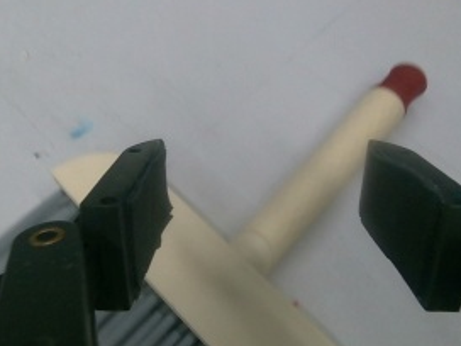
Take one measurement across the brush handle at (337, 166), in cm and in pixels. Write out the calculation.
Actual span ≈ 2.1 cm
Edge pixels: (317, 149), (349, 177)
Span in the image = √((349 - 317)² + (177 - 149)²) = 43 px
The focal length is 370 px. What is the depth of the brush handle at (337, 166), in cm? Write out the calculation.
Depth = focal length × actual span / span in the image = 370 × 2.1 / 43 = 18.1 cm
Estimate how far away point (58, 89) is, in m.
0.20
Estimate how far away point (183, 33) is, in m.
0.23
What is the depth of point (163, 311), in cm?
14.4
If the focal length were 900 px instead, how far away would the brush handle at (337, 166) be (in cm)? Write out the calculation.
Depth = focal length × actual span / span in the image = 900 × 2.1 / 43 = 44.0 cm
